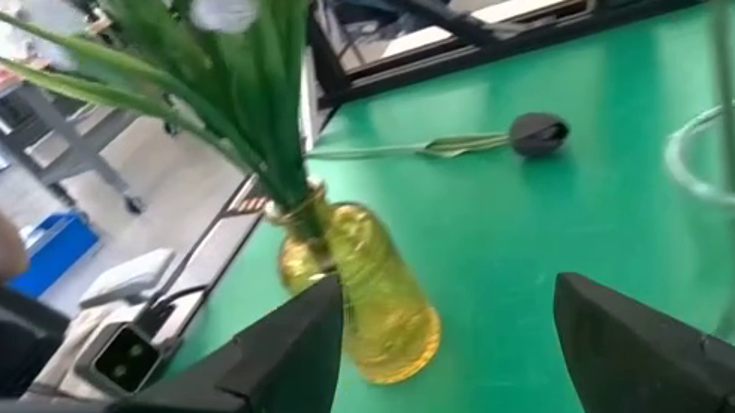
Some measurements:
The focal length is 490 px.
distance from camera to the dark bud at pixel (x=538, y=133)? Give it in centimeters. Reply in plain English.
From the viewpoint of this photo, the dark bud at pixel (x=538, y=133) is 36.8 cm away.
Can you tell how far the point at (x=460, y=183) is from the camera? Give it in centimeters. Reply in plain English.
The point at (x=460, y=183) has a depth from the camera of 41.3 cm.
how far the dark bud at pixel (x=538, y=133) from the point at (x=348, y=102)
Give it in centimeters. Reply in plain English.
The 3D distance between the dark bud at pixel (x=538, y=133) and the point at (x=348, y=102) comes to 34.0 cm.
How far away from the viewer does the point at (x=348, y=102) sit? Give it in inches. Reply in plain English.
The camera is separated from the point at (x=348, y=102) by 25.9 in.
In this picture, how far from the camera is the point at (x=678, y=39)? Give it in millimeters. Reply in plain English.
The range from the camera to the point at (x=678, y=39) is 414 mm.
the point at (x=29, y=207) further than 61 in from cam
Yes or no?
Yes
